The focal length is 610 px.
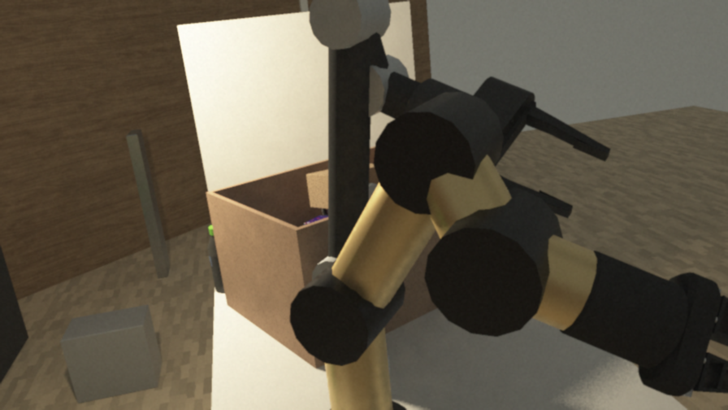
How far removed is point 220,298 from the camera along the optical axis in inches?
46.08

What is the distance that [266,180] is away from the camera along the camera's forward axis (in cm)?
113.1

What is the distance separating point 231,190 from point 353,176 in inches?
15.99

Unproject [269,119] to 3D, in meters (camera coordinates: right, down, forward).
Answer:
(-0.250, -0.226, 1.618)

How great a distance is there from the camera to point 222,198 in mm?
1027

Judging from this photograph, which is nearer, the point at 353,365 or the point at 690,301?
the point at 690,301

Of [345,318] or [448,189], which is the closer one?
[448,189]

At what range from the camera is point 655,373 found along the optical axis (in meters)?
0.487

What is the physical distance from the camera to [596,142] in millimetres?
653

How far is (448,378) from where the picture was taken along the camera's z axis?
0.852m

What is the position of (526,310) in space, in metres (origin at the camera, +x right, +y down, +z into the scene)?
(0.122, 0.079, 0.462)

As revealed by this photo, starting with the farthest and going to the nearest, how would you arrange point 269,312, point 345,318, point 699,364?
point 269,312 → point 345,318 → point 699,364

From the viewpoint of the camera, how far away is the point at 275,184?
1.143m

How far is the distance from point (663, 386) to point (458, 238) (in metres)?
0.199

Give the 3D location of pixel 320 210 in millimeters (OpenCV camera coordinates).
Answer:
(-86, 11, 1218)

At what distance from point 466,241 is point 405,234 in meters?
0.117

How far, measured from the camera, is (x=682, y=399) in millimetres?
2068

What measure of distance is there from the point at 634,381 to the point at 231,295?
669 mm

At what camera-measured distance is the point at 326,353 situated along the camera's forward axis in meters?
0.641

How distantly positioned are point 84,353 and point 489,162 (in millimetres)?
2246

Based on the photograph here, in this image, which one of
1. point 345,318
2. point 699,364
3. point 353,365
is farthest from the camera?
point 353,365

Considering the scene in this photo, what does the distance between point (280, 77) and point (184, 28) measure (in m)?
0.262

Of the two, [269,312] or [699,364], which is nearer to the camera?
[699,364]
